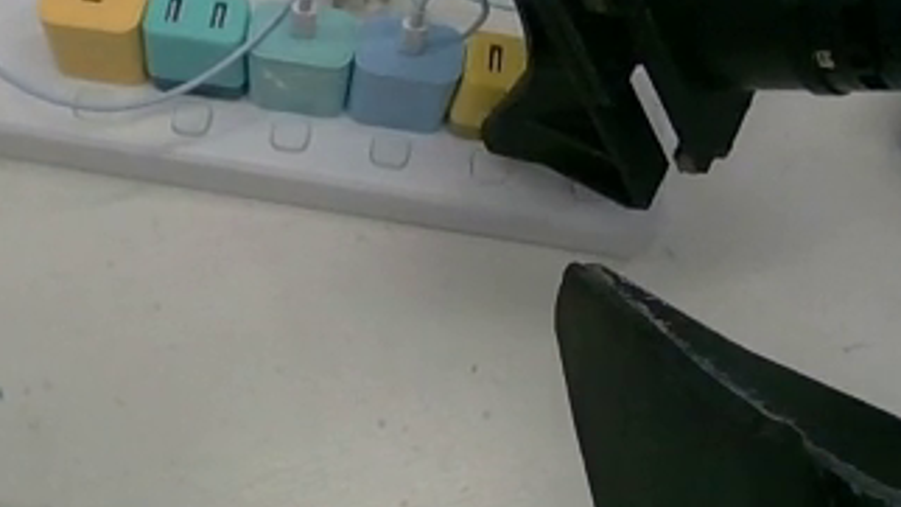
> If you covered the right half of this photo with your hand, would most of the teal plug seen at [191, 26] still be visible?
yes
> If the image were flipped vertically, which would be further left, the teal plug seen at [191, 26] or the white power strip seen at [440, 180]?
the teal plug
> Treating the image as a 2D array with row 0 at the bottom, is the teal plug seen at [191, 26] in a higher-numbered row than the white power strip seen at [440, 180]?
yes
